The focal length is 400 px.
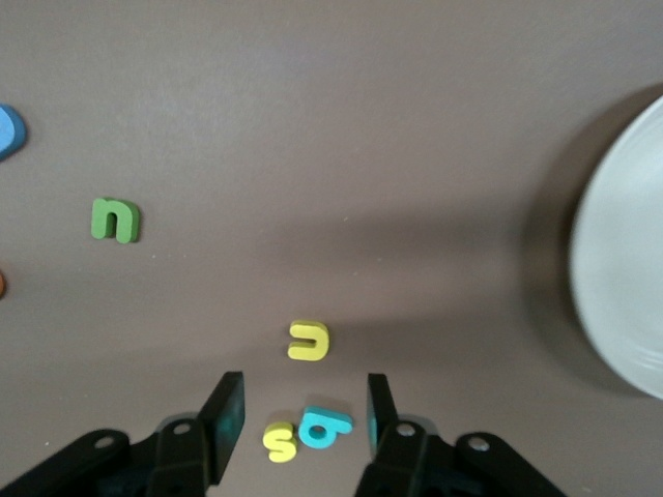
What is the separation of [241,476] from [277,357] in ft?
0.30

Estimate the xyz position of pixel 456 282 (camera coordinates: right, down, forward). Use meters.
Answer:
(0.075, 0.020, 0.247)

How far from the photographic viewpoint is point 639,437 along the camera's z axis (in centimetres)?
26.8

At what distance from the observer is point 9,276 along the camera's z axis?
0.804 feet

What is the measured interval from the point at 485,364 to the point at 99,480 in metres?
0.22

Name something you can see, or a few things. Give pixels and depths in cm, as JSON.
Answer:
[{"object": "beige plate", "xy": [622, 301], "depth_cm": 24.0}]

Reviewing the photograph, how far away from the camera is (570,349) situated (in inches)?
10.04

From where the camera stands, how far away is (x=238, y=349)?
255 millimetres

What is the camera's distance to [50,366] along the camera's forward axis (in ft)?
0.84

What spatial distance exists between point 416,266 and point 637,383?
149 mm

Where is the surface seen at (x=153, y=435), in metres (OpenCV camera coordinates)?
(-0.055, 0.057, 0.122)

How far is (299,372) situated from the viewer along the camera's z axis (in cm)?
25.8

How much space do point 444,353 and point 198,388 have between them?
0.16 metres

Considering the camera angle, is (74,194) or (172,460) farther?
(74,194)

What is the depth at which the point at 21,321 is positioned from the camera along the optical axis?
0.821 feet

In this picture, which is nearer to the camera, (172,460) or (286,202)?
(172,460)

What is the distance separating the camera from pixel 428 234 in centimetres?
24.1
